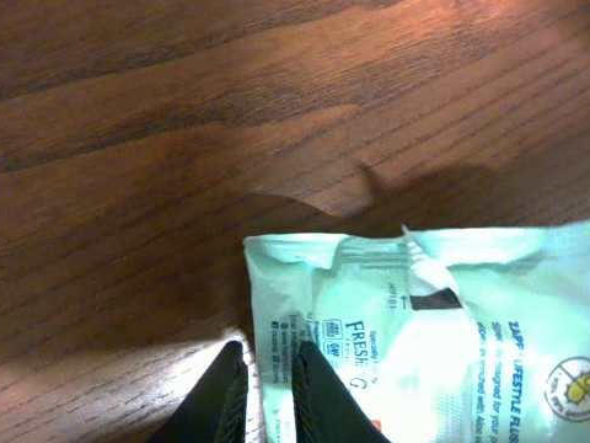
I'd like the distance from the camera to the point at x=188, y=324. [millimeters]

Around 100 mm.

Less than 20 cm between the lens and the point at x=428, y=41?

Yep.

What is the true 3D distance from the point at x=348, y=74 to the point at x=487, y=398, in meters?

Around 0.082 m.

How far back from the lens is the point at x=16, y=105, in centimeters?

Around 8.0 cm.

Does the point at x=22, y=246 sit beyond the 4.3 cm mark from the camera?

Yep.

